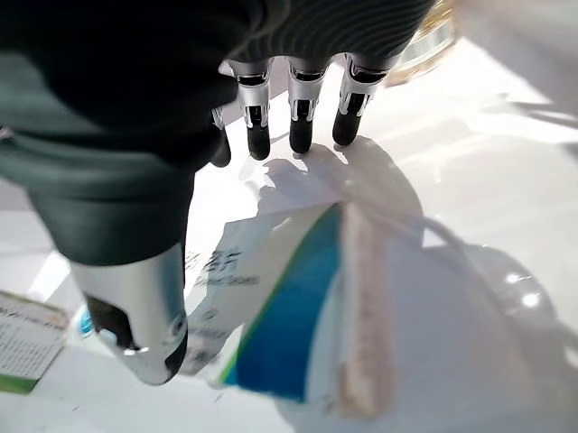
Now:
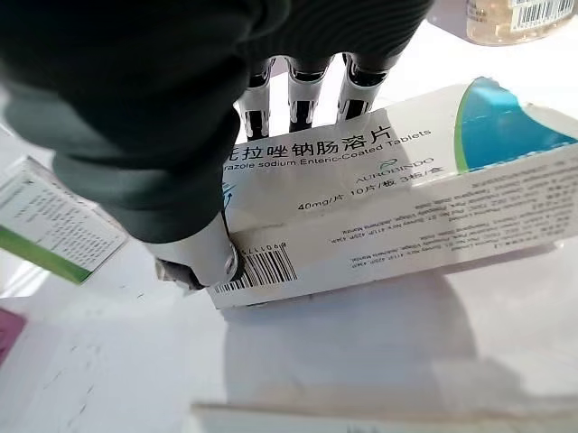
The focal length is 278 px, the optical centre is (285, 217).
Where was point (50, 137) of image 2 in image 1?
on the gripper
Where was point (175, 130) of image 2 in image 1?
on the gripper
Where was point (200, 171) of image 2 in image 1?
on the gripper
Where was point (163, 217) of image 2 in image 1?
on the gripper
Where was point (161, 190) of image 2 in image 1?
on the gripper
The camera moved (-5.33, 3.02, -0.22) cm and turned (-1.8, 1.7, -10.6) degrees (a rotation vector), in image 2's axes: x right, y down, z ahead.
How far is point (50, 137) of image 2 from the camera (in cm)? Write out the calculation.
Same point in image 1: it moves with the camera, so can't triangulate
Depth ≈ 4.1 cm
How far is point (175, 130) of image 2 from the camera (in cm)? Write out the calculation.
Same point in image 1: it moves with the camera, so can't triangulate
Depth ≈ 4.2 cm
